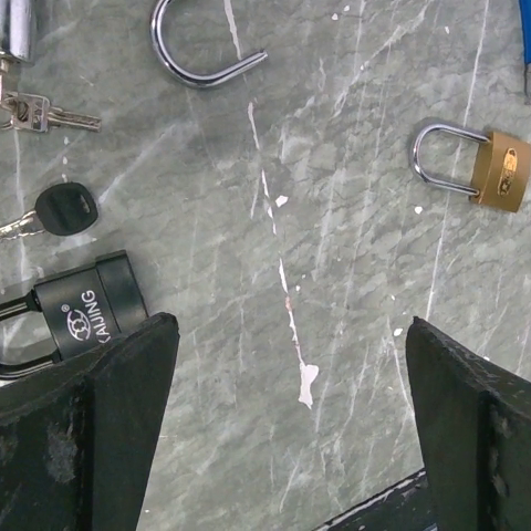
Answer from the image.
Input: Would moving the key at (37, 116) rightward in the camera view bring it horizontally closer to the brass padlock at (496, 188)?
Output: yes
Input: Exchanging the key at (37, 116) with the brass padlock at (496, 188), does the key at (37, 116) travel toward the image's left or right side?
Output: right
